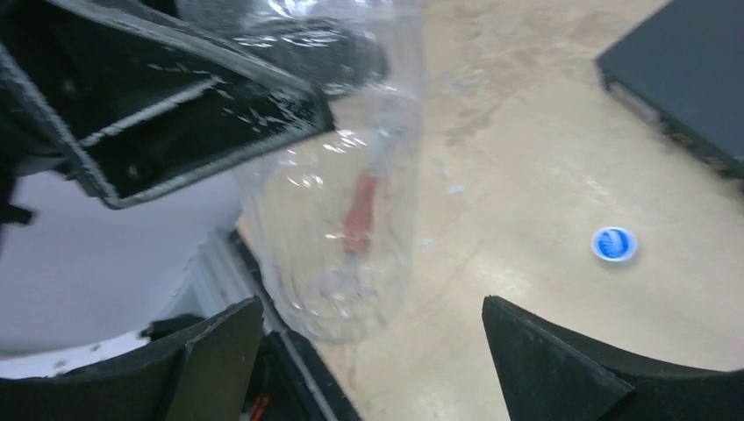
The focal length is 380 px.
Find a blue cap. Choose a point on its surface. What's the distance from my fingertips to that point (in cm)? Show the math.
Where the fingertips would meet: pixel (372, 309), depth ≈ 14.6 cm
Blue cap: pixel (613, 240), depth ≈ 30.2 cm
Ahead = object depth - fingertip depth = 30.2 - 14.6 = 15.6 cm
Right of the fingertips ≈ 19.0 cm
Down from the fingertips ≈ -1.5 cm
Straight-line distance = √(ahead² + right² + down²) = √(15.6² + 19.0² + (-1.5)²) = 24.6 cm
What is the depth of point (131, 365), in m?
0.076
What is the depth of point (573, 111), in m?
0.372
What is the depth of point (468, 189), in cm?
40.9
